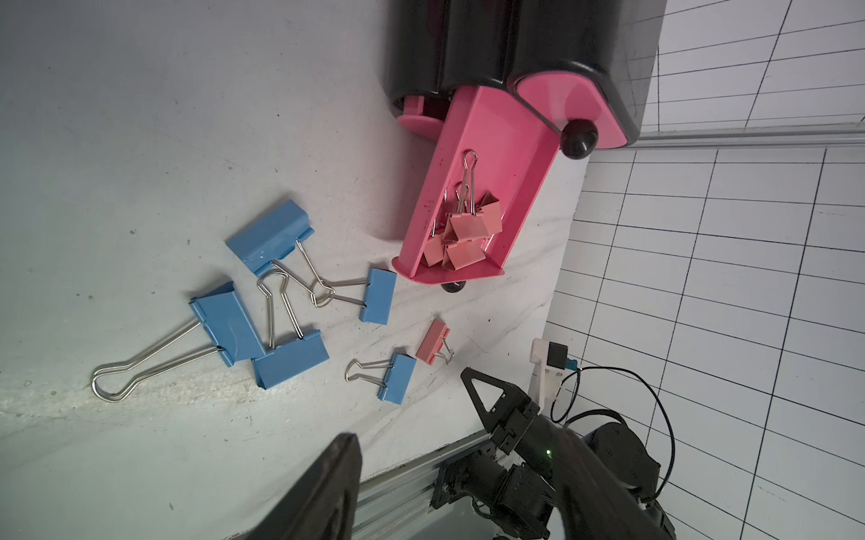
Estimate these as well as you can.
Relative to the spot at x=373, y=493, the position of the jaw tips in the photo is higher.
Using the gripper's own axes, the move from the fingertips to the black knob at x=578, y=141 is 4.3 inches right, 2.5 inches up and 8.0 inches forward.
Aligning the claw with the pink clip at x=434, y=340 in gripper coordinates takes 0.5 inches left and 6.7 inches down.
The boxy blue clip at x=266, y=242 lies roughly 7.2 inches from the fingertips.
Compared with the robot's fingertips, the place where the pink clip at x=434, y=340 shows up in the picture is higher.
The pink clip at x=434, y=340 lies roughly 12.1 inches from the fingertips.
